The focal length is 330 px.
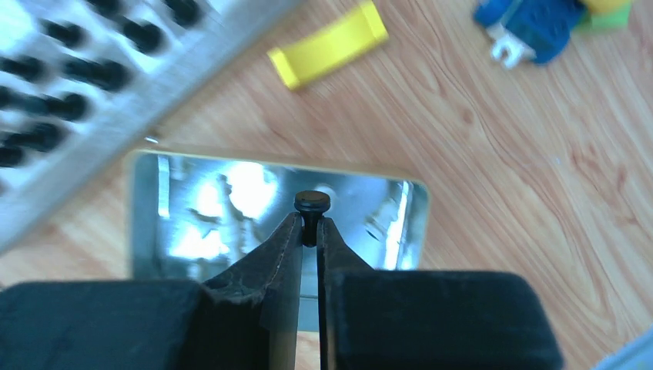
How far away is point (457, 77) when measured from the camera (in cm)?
25.0

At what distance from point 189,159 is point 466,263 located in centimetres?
24.0

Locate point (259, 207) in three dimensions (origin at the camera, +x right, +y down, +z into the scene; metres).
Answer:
(-0.049, 0.019, 0.257)

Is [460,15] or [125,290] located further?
[460,15]

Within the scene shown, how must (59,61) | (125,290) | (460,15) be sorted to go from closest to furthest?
(125,290), (59,61), (460,15)

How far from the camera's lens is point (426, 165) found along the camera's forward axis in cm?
26.2

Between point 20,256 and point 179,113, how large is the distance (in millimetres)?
181

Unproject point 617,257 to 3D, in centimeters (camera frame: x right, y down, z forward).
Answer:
(25.4, 6.4, 28.2)

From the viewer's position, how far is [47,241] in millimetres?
257

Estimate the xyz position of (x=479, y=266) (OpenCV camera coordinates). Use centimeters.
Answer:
(13.3, 7.1, 27.9)

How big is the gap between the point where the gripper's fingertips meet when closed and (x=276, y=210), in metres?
0.113

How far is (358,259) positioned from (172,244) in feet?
0.684

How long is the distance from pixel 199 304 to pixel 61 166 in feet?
0.826

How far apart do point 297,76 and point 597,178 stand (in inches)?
10.09

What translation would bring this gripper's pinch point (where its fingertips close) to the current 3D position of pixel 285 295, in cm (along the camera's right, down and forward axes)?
(-0.5, 1.4, -5.4)

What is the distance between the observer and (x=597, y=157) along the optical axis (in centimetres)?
26.6

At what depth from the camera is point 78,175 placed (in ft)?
0.750

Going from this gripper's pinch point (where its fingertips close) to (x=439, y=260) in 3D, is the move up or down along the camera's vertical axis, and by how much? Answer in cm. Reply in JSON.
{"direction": "down", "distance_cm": 4.7}

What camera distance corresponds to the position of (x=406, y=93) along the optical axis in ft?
0.824

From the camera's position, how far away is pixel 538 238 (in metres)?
0.277

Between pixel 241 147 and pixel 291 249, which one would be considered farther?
pixel 241 147

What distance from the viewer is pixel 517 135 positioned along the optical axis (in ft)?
0.853

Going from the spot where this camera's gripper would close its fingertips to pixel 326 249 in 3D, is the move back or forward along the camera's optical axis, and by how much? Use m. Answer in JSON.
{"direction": "back", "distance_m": 0.046}

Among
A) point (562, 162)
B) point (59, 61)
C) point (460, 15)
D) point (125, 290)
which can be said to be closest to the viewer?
point (125, 290)

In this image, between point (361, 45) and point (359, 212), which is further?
point (359, 212)

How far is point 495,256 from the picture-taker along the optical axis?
27.8cm

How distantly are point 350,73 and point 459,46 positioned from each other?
84 millimetres
